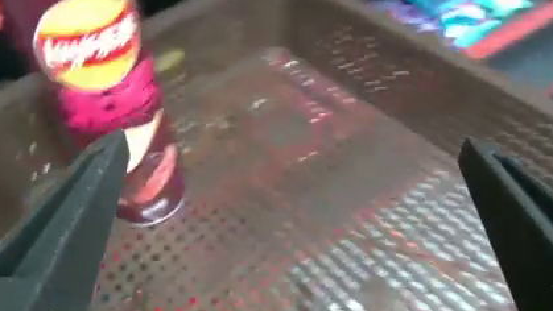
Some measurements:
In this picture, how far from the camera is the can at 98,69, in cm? Roughly 21.5 cm
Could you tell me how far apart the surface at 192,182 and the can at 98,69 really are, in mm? Roughly 169 mm
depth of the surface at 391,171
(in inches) Roughly 15.0 in
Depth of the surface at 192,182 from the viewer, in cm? Roughly 37.0 cm
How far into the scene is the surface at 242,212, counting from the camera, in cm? Roughly 35.4 cm
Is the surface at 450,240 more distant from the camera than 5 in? Yep
